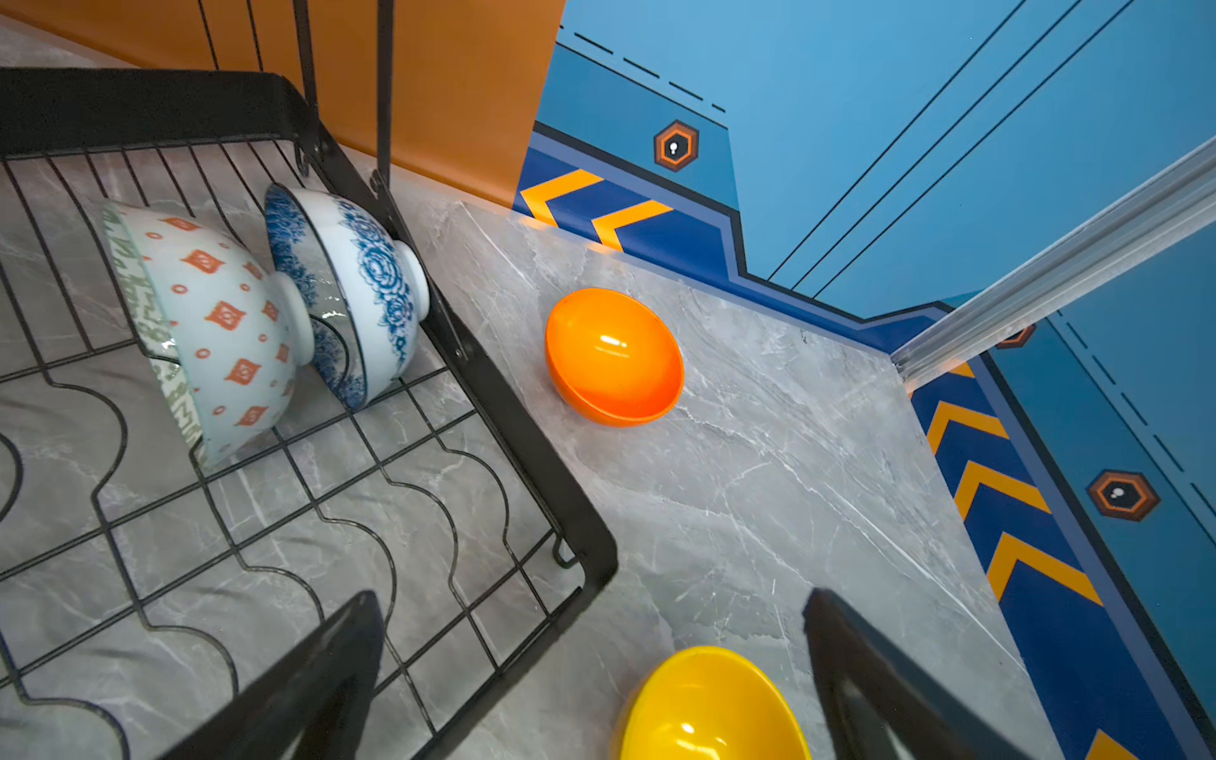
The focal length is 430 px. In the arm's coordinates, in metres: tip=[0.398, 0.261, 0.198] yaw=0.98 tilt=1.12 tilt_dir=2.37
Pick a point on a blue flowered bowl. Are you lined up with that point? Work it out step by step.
Blue flowered bowl: pixel (355, 290)
Spot straight below the gripper: (471, 663)
Gap right in the picture ≈ -0.091 m
Gap up in the picture ≈ 0.132 m
Picture right, in the arm's axes = (cos(yaw), sin(yaw)) = (cos(0.98), sin(0.98)) = (0.557, 0.830)
Picture up, in the arm's axes = (-sin(yaw), cos(yaw)) = (-0.830, 0.557)
Move = gap right × picture right + gap up × picture up = -0.091 × (0.557, 0.830) + 0.132 × (-0.830, 0.557) = (-0.160, -0.002) m
New position = tip + move = (0.398, 0.261) + (-0.160, -0.002) = (0.238, 0.259) m
Length of the move = √((-0.160)² + (-0.002)²) = 0.160 m
Lined up (within 0.02 m)? 0.160 ≥ 0.02, so no
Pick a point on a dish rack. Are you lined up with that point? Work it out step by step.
Dish rack: pixel (524, 422)
Spot straight below the gripper: (471, 663)
Gap right in the picture ≈ 0.004 m
Gap up in the picture ≈ 0.110 m
Picture right, in the arm's axes = (cos(yaw), sin(yaw)) = (cos(0.98), sin(0.98)) = (0.557, 0.830)
Picture up, in the arm's axes = (-sin(yaw), cos(yaw)) = (-0.830, 0.557)
Move = gap right × picture right + gap up × picture up = 0.004 × (0.557, 0.830) + 0.110 × (-0.830, 0.557) = (-0.089, 0.065) m
New position = tip + move = (0.398, 0.261) + (-0.089, 0.065) = (0.309, 0.326) m
Length of the move = √((-0.089)² + 0.065²) = 0.110 m
Lined up (within 0.02 m)? 0.110 ≥ 0.02, so no
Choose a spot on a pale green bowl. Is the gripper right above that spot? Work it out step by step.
Pale green bowl: pixel (211, 330)
Spot straight below the gripper: (471, 663)
Gap right in the picture ≈ -0.133 m
Gap up in the picture ≈ 0.098 m
Picture right, in the arm's axes = (cos(yaw), sin(yaw)) = (cos(0.98), sin(0.98)) = (0.557, 0.830)
Picture up, in the arm's axes = (-sin(yaw), cos(yaw)) = (-0.830, 0.557)
Move = gap right × picture right + gap up × picture up = -0.133 × (0.557, 0.830) + 0.098 × (-0.830, 0.557) = (-0.155, -0.056) m
New position = tip + move = (0.398, 0.261) + (-0.155, -0.056) = (0.243, 0.205) m
Length of the move = √((-0.155)² + (-0.056)²) = 0.165 m
Lined up (within 0.02 m)? 0.165 ≥ 0.02, so no
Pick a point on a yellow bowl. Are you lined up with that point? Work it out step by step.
Yellow bowl: pixel (711, 703)
Spot straight below the gripper: (471, 663)
Gap right in the picture ≈ 0.130 m
Gap up in the picture ≈ -0.018 m
Picture right, in the arm's axes = (cos(yaw), sin(yaw)) = (cos(0.98), sin(0.98)) = (0.557, 0.830)
Picture up, in the arm's axes = (-sin(yaw), cos(yaw)) = (-0.830, 0.557)
Move = gap right × picture right + gap up × picture up = 0.130 × (0.557, 0.830) + (-0.018) × (-0.830, 0.557) = (0.087, 0.098) m
New position = tip + move = (0.398, 0.261) + (0.087, 0.098) = (0.485, 0.359) m
Length of the move = √(0.087² + 0.098²) = 0.131 m
Lined up (within 0.02 m)? 0.131 ≥ 0.02, so no
